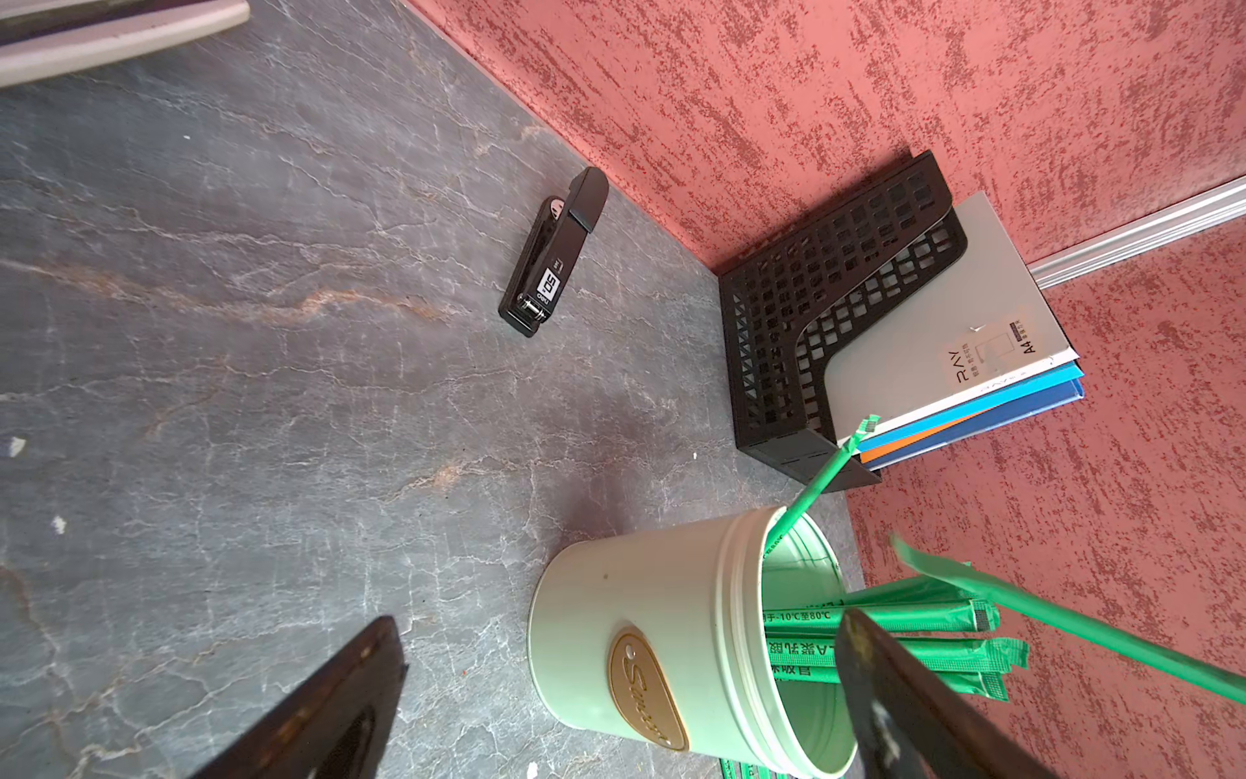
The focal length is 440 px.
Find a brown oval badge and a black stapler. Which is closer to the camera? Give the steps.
Brown oval badge: pixel (633, 672), depth: about 21.0 cm
Black stapler: pixel (568, 217), depth: about 34.6 cm
Depths: 21.0 < 34.6
Closer to the camera: brown oval badge
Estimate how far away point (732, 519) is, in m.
0.222
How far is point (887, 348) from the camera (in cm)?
52.4
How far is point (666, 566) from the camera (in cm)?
21.9
